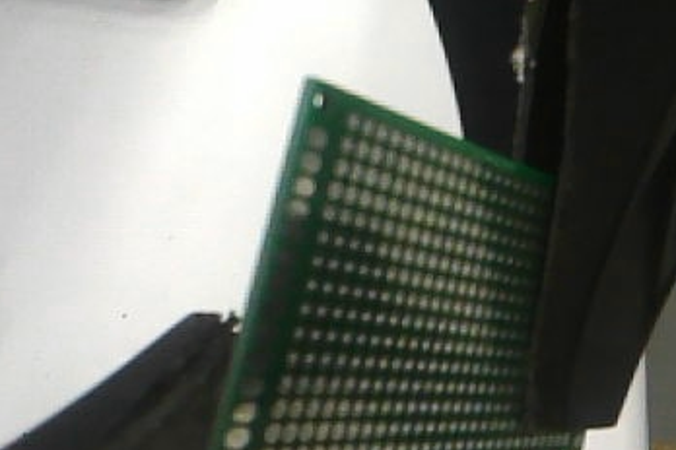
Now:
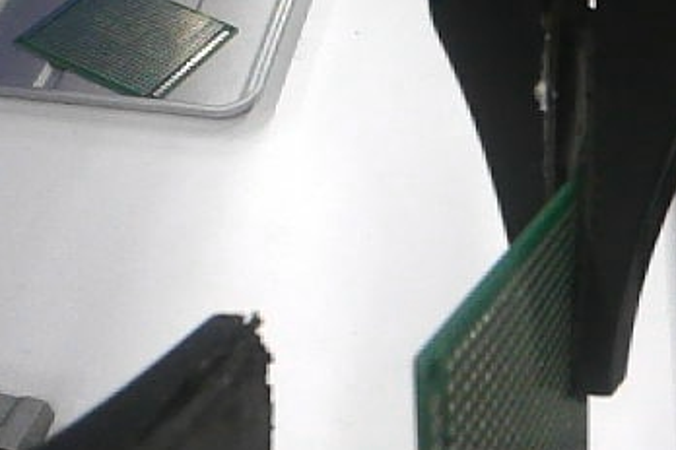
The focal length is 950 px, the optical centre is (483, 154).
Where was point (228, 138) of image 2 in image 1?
[169, 18]
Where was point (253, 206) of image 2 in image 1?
[193, 88]
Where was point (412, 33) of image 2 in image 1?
out of view
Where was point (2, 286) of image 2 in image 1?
out of view
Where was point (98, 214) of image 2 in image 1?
[29, 91]
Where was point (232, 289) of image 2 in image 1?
[167, 170]
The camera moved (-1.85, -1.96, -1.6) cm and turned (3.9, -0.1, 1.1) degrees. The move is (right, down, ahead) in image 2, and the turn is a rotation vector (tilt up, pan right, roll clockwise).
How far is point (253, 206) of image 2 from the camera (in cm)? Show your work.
Same point in image 1: (193, 88)
Lens distortion: small
Without the rotation = (193, 88) rotated by (-3.9, 0.1, -1.1) degrees = (195, 158)
Disparity in x = 195 - 253 = -58 px
Pixels from centre = 195 - 483 = -288 px
Depth = (focal length * move right - pixels from centre * move ahead) / disparity = (950 * (-1.85) - (-288) * (-1.6)) / (-58) = (-1757.5 - 460.8) / (-58) = -2218.3 / (-58) = 38.2 cm
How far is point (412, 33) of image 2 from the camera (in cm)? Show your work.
Same point in image 1: out of view, so can't triangulate
Depth by eye: about 45.8 cm
